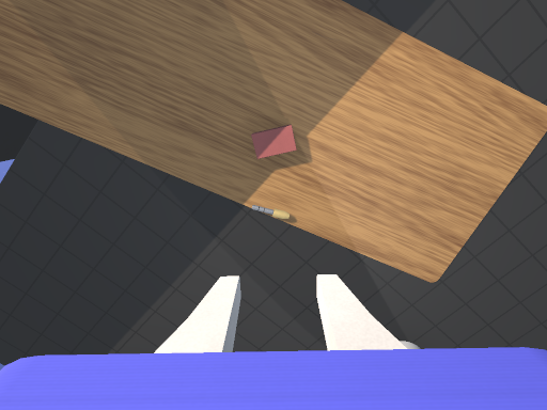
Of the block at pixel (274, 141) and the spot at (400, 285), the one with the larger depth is the spot at (400, 285).
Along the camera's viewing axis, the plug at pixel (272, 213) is 40.6 cm out.
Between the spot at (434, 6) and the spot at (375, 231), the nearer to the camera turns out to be the spot at (434, 6).
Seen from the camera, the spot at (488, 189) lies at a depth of 39.5 cm.
